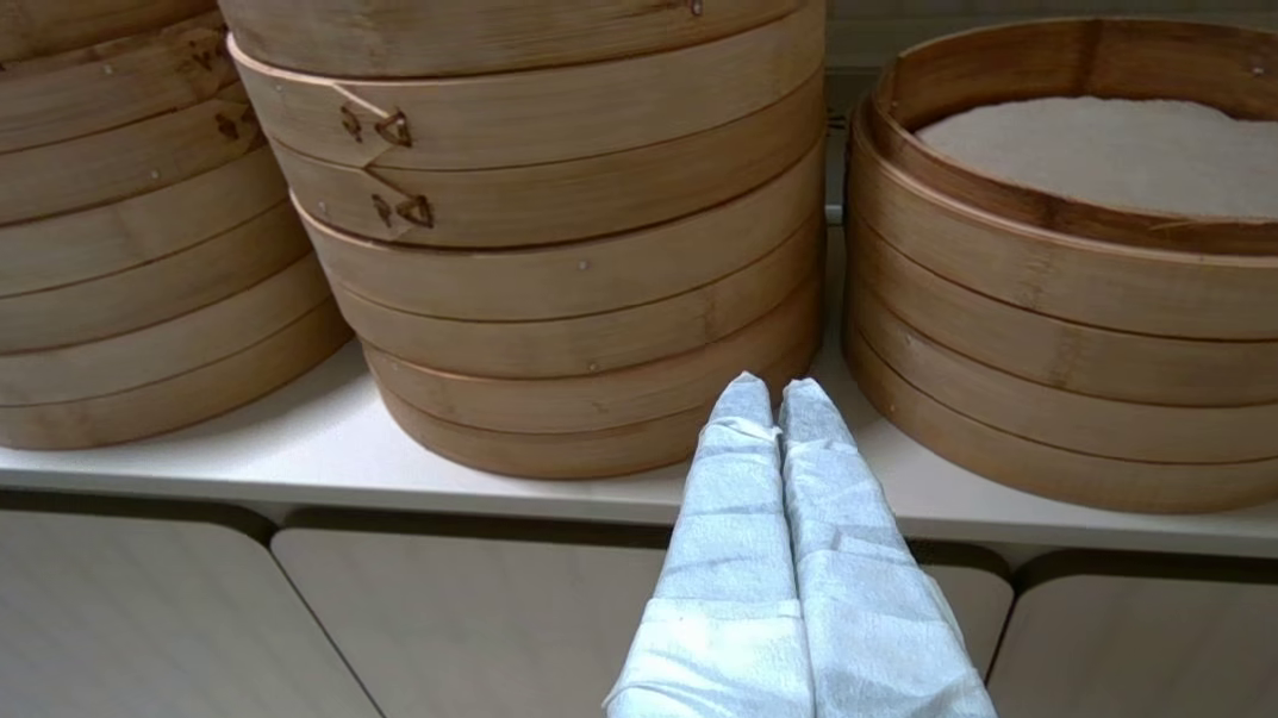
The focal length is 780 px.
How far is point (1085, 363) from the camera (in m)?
0.315
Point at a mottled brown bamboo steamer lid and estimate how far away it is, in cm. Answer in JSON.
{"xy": [331, 37], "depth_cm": 26.7}
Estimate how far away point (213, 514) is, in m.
0.460
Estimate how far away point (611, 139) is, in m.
0.283
